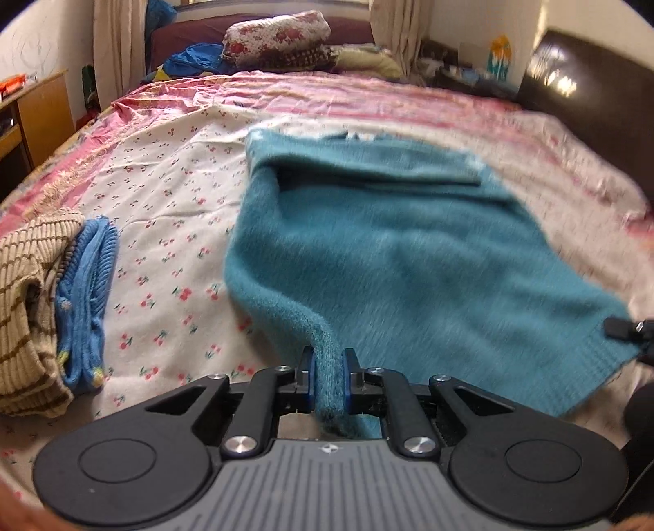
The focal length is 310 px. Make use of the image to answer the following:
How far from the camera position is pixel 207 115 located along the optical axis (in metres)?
0.490

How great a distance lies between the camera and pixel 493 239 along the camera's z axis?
334 millimetres

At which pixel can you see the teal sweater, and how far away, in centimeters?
(388, 253), 28.2 centimeters

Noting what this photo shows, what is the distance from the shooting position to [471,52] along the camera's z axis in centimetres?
157.9

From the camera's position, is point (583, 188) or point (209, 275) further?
point (583, 188)

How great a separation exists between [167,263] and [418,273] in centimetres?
24.2

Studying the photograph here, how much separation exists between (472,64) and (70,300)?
8.176 feet

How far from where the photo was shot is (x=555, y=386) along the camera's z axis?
207 mm

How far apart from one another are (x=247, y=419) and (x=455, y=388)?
63 mm

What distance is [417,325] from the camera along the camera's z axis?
0.247 meters

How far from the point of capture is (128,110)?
65.0 cm

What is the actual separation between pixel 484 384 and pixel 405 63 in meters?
2.212

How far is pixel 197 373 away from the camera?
20.9 cm

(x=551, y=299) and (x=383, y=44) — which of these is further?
(x=383, y=44)

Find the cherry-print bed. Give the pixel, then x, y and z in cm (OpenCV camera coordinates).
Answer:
(171, 213), at (-18.5, -8.3, 31.6)

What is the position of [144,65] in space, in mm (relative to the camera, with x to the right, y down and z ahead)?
(-1266, -1494, 1382)

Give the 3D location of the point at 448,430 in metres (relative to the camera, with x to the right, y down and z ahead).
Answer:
(0.033, 0.042, 0.075)

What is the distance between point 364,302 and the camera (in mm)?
245

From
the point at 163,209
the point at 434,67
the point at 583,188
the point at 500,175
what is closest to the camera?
the point at 163,209
